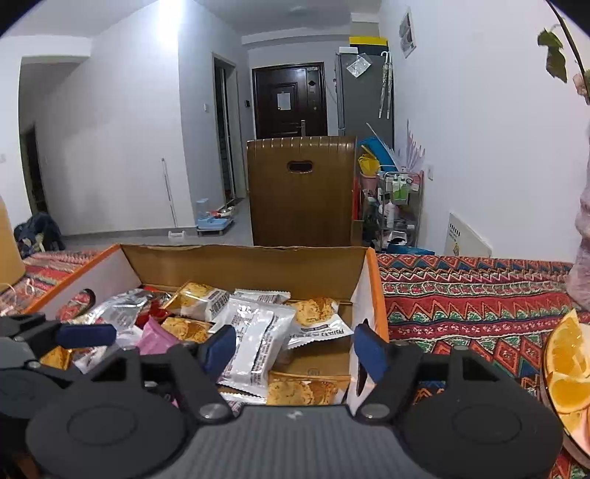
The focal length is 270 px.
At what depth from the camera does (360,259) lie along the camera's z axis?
263 millimetres

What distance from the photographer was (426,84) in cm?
122.3

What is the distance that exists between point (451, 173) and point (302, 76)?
360.1cm

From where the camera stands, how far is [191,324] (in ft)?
0.82

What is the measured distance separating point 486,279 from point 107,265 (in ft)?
1.67

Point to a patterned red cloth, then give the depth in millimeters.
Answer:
(460, 294), 289 millimeters

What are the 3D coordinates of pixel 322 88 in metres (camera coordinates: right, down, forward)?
(0.413, -2.782, 3.623)

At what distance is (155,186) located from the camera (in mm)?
2459

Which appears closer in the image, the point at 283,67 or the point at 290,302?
the point at 290,302

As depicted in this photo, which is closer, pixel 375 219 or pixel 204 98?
pixel 375 219

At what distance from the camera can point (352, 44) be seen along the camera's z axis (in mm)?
2062

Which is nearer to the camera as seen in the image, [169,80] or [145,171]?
[169,80]

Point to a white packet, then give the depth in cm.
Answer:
(254, 342), 21.5 cm

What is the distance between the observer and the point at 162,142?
2.24 metres

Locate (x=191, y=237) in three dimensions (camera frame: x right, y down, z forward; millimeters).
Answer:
(-1034, -290, 2576)

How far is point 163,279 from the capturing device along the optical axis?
32.2 cm

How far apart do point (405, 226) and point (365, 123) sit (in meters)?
1.27

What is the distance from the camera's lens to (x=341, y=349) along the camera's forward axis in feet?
0.76

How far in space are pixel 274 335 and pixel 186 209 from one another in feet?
8.65
